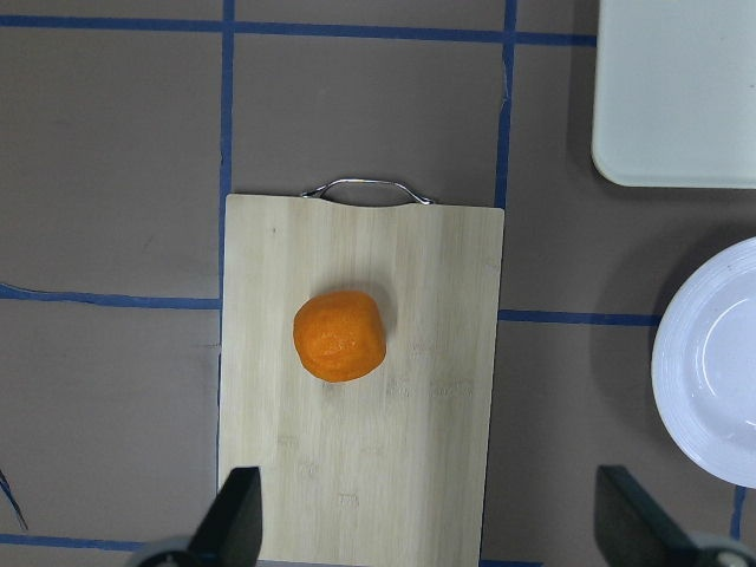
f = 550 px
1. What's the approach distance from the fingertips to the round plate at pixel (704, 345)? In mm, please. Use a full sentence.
The approach-axis offset between the TCP and the round plate at pixel (704, 345) is 322 mm.
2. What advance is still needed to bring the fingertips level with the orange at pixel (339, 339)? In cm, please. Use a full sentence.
Counting only the direction the gripper points, the orange at pixel (339, 339) is ahead of the jaw tips by 26.2 cm.
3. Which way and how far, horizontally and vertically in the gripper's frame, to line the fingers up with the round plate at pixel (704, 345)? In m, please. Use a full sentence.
In the tool frame, pointing the fingers straight at the round plate at pixel (704, 345) calls for a shift of 0.275 m to the right and 0.030 m down.
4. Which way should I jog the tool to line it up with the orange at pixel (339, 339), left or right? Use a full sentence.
From the hand's current position, the orange at pixel (339, 339) is to the left.
